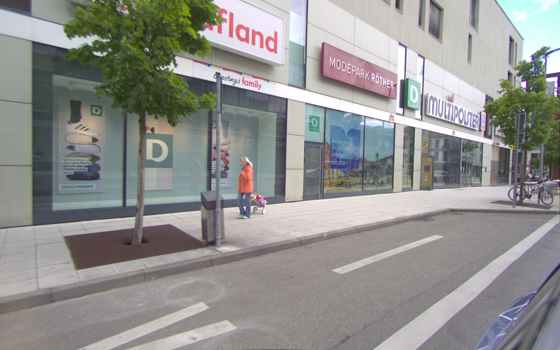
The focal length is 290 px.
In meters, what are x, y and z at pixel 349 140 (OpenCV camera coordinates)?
(3.28, -1.36, 12.94)

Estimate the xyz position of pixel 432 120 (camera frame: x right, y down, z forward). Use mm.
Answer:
(9889, -3149, 18323)

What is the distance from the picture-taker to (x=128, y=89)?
16.3 ft

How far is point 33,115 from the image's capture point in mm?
6059

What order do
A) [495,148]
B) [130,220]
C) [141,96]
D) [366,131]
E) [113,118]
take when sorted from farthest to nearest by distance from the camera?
[495,148]
[366,131]
[113,118]
[130,220]
[141,96]

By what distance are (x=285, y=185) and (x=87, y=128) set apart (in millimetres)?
6245

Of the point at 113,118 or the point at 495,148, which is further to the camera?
the point at 495,148

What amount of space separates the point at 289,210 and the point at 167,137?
4351mm

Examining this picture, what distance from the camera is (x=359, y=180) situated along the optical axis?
13568 millimetres

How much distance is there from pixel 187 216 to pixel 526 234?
833cm

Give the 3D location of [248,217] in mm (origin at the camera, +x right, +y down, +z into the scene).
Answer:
(-738, 1142, 7559)

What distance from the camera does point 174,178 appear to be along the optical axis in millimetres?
9201

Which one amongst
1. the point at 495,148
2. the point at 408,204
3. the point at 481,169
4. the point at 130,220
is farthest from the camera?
the point at 495,148

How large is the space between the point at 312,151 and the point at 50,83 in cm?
827

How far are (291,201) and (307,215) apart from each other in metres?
2.43

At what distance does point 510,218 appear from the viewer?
9539 mm

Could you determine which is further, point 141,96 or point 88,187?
point 88,187

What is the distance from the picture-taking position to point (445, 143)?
20.3 metres

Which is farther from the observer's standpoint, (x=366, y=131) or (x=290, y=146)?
(x=366, y=131)

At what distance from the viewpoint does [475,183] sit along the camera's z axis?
945 inches

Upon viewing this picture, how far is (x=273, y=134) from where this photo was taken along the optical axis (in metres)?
10.6

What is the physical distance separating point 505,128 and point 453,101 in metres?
7.75

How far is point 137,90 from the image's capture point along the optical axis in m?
4.61
